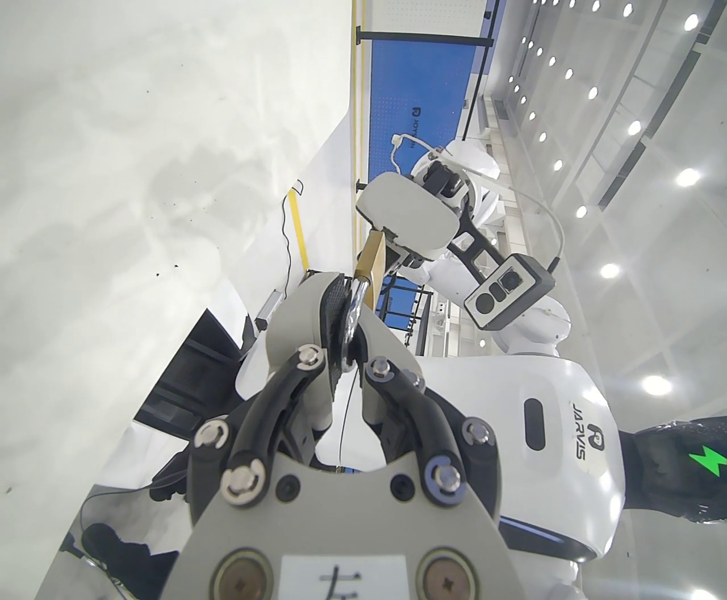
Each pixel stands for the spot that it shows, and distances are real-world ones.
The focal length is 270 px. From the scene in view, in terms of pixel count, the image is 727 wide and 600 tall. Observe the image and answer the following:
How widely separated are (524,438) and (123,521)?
1.556 m

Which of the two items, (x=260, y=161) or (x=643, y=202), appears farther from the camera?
(x=643, y=202)

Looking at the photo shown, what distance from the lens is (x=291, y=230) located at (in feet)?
6.905

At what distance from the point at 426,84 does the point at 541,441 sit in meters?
3.331

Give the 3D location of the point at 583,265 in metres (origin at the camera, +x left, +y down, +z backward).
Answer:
(-5.164, -0.855, -5.874)

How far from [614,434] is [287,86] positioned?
67.2 cm

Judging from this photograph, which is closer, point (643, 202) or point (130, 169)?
point (130, 169)

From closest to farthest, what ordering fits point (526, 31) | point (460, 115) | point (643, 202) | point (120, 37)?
point (120, 37) < point (460, 115) < point (643, 202) < point (526, 31)

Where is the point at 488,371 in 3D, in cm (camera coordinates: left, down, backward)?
(-22.2, 11.2, -44.0)

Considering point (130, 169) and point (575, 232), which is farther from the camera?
point (575, 232)

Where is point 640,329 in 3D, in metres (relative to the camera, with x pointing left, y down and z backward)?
(-5.282, 0.489, -4.646)

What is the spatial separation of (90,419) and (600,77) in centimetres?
898.1

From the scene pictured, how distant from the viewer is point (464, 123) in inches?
119.59

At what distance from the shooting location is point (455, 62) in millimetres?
2426

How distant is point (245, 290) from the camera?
5.093 ft

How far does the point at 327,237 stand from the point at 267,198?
284.3 cm

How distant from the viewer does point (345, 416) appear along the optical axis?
0.431 m

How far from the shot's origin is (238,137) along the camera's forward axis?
28.5cm

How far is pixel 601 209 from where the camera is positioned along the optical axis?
18.144 feet

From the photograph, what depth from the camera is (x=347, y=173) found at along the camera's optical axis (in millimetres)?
3327

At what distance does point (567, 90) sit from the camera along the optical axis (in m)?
6.050

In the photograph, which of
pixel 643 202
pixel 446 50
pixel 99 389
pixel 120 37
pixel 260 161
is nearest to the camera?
pixel 120 37

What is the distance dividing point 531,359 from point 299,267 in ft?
7.258
